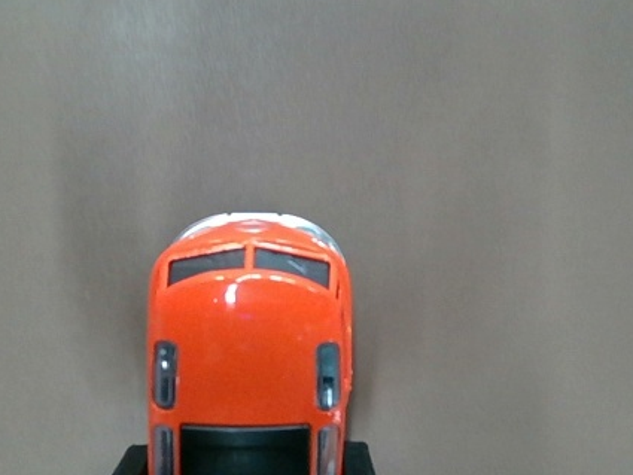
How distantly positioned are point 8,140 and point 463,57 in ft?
0.437

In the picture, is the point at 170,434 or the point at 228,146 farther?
the point at 228,146

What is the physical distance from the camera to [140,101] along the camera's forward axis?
6.42 inches

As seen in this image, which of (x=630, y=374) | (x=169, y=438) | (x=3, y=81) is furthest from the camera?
(x=630, y=374)

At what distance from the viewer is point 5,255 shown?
16.1cm

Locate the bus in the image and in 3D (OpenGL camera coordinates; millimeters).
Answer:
(247, 384), at (-14, -29, -113)

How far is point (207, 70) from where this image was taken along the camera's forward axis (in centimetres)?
16.4

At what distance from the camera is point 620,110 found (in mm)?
176

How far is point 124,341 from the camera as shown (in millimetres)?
165

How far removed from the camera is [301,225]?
16.6cm

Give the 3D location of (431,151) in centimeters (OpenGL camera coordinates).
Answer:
(3.3, 2.5, -17.1)

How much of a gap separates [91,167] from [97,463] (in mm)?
87

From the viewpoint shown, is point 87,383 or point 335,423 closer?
point 335,423

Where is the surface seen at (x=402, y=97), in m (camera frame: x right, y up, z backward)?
(0.025, 0.040, -0.170)

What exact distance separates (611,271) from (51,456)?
0.176m

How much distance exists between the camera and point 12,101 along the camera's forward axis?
160mm

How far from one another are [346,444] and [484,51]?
0.119m

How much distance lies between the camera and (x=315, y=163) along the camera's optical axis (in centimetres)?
16.8
